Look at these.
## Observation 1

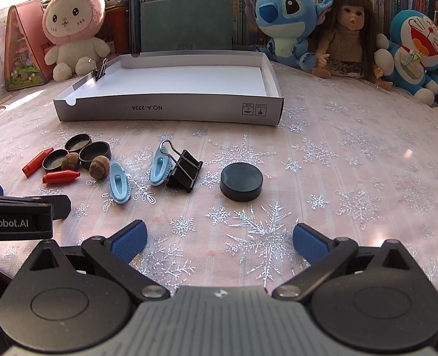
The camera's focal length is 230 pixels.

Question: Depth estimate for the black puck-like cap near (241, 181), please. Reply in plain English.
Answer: I'd say 17.6 centimeters.

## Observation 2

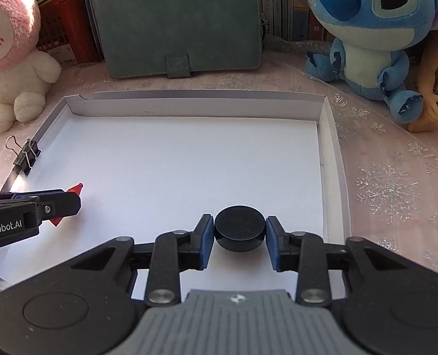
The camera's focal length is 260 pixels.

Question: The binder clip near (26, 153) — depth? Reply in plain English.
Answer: That's 22.2 centimeters.

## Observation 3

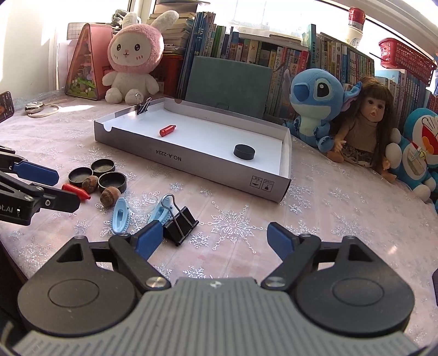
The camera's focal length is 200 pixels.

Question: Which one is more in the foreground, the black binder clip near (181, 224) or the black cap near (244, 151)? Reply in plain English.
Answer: The black binder clip is nearer.

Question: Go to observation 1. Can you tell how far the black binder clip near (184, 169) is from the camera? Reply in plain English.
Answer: The black binder clip near (184, 169) sits about 18.6 centimeters away.

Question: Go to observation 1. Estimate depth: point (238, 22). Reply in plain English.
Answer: Roughly 50.1 centimeters from the viewpoint.

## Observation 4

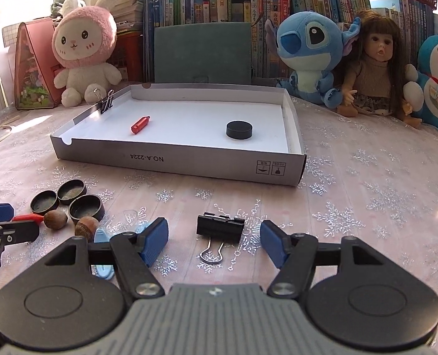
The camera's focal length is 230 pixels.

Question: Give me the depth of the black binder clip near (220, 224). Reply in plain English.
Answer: The camera is 16.2 centimeters from the black binder clip near (220, 224).

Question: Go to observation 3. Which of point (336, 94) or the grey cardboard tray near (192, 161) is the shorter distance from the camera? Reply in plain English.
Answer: That's the grey cardboard tray near (192, 161).

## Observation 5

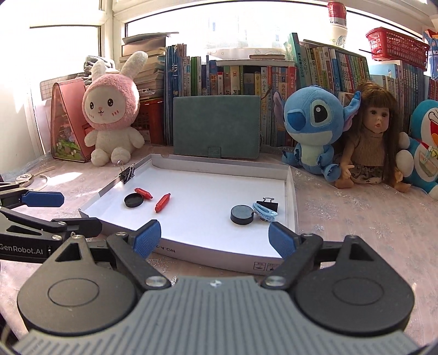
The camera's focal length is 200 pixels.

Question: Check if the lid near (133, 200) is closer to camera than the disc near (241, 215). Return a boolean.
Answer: False

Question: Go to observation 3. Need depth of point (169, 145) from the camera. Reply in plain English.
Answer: About 24.7 centimeters from the camera.

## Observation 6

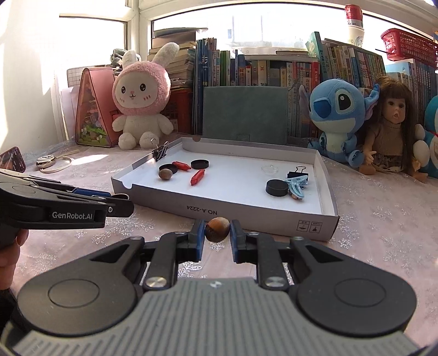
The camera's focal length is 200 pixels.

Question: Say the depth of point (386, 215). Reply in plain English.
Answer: The depth is 22.3 centimeters.

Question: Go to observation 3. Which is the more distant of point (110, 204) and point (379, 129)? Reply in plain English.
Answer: Point (379, 129) sits farther back.

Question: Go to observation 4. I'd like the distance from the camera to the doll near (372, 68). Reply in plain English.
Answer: About 35.4 centimeters from the camera.

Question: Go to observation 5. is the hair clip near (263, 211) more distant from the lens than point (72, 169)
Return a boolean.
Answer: False

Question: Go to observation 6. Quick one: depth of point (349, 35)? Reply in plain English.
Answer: 44.4 centimeters or so.

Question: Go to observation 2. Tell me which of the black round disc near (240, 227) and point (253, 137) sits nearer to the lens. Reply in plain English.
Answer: The black round disc near (240, 227) is closer.

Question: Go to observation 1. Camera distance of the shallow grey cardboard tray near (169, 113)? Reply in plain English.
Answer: It's roughly 25.1 centimeters from the lens.

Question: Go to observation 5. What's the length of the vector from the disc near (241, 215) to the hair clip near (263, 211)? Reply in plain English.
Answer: My estimate is 3.5 centimeters.

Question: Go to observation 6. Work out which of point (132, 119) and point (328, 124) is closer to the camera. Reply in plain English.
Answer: Going with point (328, 124).

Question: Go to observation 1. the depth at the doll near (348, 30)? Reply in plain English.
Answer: It's roughly 37.0 centimeters from the lens.

